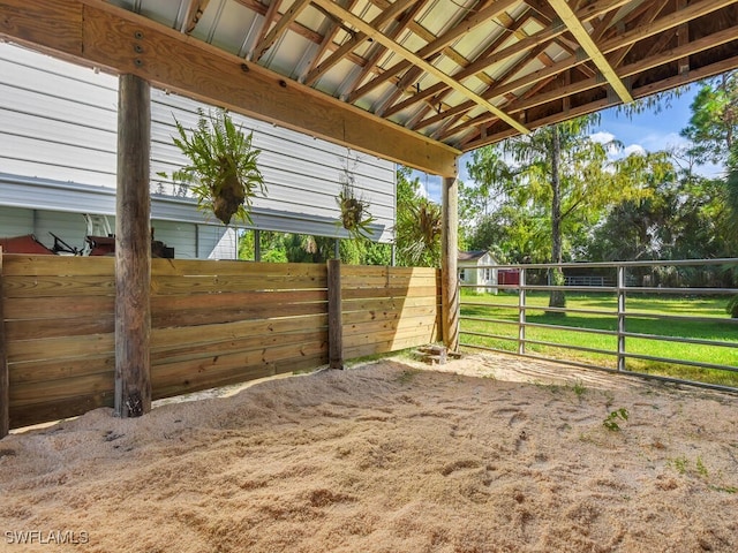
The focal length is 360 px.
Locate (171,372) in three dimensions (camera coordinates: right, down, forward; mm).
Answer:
(-1502, 731, 2711)

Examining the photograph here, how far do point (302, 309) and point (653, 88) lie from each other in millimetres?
3757

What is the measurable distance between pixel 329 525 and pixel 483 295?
65.9ft

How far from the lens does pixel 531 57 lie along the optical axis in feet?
10.00

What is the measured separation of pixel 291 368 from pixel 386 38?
288 centimetres

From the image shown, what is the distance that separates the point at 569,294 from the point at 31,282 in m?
19.9

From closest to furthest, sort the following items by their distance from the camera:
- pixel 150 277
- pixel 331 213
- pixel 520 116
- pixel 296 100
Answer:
pixel 150 277 < pixel 296 100 < pixel 520 116 < pixel 331 213

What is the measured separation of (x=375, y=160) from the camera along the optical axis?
7.43m

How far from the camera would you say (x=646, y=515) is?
4.87ft

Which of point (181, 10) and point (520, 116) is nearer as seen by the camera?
point (181, 10)

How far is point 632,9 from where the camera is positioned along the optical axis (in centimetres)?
260

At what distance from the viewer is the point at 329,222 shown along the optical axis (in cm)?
654

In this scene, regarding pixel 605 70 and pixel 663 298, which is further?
pixel 663 298

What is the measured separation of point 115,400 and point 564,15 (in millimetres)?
3827

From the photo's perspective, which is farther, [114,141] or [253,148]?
[253,148]

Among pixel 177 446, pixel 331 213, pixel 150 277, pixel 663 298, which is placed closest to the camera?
pixel 177 446

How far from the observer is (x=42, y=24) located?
80.1 inches

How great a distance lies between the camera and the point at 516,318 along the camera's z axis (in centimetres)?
977

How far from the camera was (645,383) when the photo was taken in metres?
3.58

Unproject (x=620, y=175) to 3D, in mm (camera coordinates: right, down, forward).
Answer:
(6397, -2562, 9062)

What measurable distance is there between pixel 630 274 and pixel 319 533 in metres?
22.8

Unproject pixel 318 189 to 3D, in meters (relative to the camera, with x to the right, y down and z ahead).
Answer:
(-0.91, -1.58, 6.46)

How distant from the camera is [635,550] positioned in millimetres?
1286
